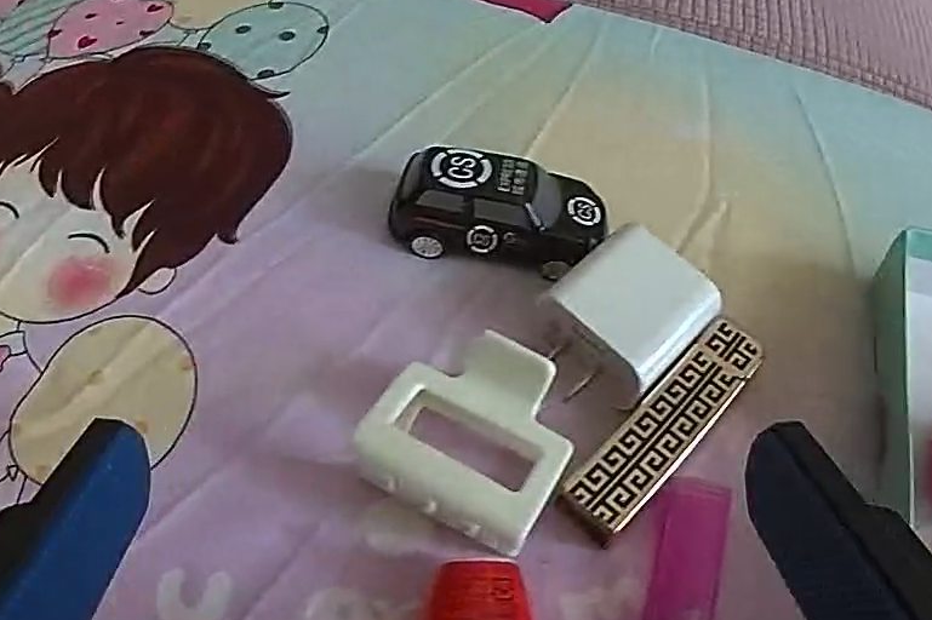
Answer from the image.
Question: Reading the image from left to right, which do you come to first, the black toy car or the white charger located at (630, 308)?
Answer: The black toy car.

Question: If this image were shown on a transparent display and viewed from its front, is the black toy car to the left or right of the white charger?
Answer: Left.

